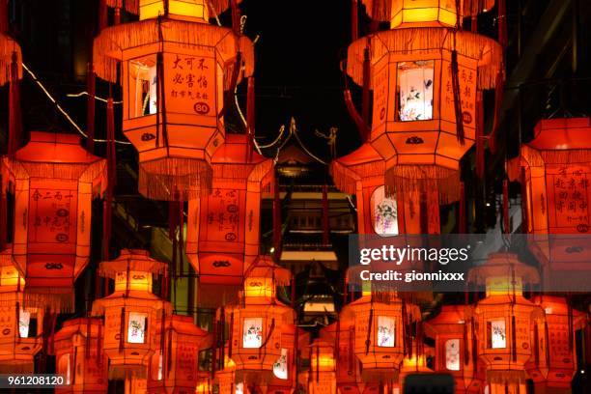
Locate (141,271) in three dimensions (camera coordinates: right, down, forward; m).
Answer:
(-1.57, 0.76, 12.26)

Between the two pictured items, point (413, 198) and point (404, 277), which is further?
point (404, 277)

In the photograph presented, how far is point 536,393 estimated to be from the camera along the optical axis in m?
12.6

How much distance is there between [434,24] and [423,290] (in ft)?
10.3

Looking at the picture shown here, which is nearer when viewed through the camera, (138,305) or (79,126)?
(138,305)

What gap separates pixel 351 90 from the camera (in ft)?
41.8

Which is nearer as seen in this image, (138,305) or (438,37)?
(438,37)

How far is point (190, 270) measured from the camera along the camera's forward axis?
26000mm

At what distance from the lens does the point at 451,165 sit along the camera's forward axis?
720 centimetres

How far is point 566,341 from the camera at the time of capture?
12062mm

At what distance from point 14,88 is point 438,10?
2.78m

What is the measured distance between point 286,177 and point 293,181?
0.69ft

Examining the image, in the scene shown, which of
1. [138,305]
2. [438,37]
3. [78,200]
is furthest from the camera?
[138,305]

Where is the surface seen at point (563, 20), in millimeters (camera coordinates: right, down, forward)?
(3814, -2508, 17078)

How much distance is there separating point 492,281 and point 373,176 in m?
3.20

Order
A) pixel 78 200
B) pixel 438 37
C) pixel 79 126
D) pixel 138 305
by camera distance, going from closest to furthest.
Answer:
pixel 438 37 → pixel 78 200 → pixel 138 305 → pixel 79 126

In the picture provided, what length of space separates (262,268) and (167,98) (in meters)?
5.53

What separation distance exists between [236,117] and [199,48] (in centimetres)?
910

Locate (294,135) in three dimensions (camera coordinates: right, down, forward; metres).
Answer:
(-0.02, -0.71, 13.81)

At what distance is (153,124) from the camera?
7152mm

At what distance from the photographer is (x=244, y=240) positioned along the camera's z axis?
909 centimetres

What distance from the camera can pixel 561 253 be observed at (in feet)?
27.1

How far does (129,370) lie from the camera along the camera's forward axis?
12344 millimetres
